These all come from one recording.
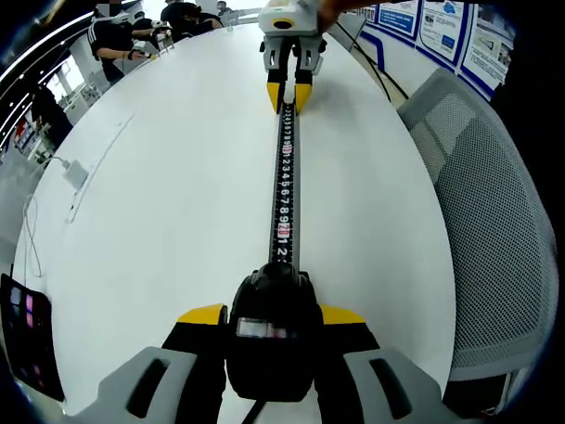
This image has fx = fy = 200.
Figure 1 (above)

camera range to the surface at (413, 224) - 188 mm
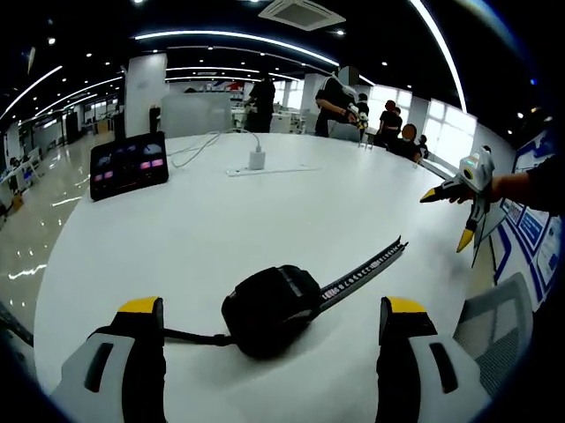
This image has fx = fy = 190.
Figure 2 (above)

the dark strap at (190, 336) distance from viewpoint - 140 mm
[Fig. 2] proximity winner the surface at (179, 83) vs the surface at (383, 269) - the surface at (383, 269)
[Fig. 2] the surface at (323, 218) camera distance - 372 mm
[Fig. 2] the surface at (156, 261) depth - 222 mm
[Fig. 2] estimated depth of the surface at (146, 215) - 300 mm
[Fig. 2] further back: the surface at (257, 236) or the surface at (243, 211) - the surface at (243, 211)
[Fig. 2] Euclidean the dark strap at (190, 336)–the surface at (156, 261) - 133 mm
